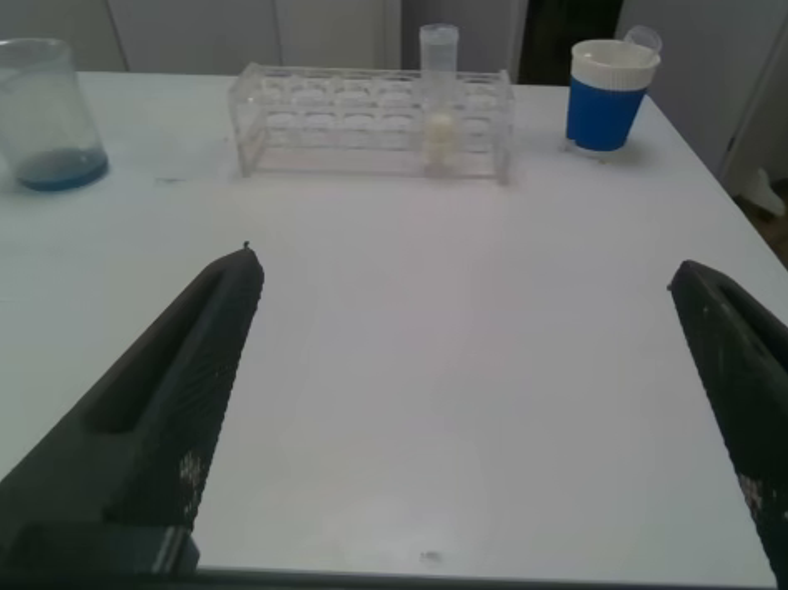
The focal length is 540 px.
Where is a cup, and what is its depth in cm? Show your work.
Pixel: (17, 72)
Edges: (6, 40), (56, 189)
Size in pixels = sqrt((56 - 6)^2 + (189 - 40)^2) = 157 px
Physical size ≈ 12.2 cm
Depth = focal length * physical size / size in pixels = 540 * 12.2 / 157 = 42.0 cm
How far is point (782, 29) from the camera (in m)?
1.34
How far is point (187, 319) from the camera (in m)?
0.10
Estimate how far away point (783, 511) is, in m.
0.08
